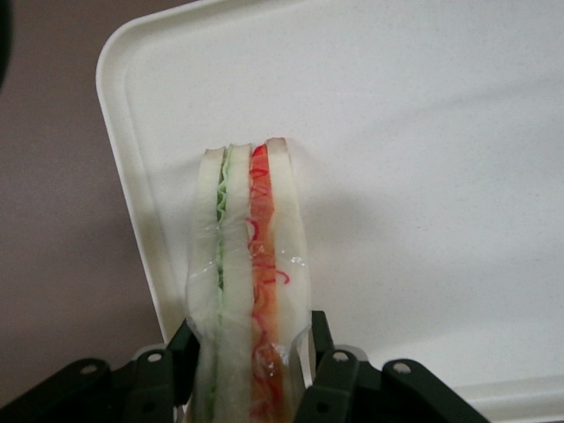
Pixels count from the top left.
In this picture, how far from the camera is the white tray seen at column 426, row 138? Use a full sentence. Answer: As far as I can tell, the white tray seen at column 426, row 138 is 7.4 inches from the camera.
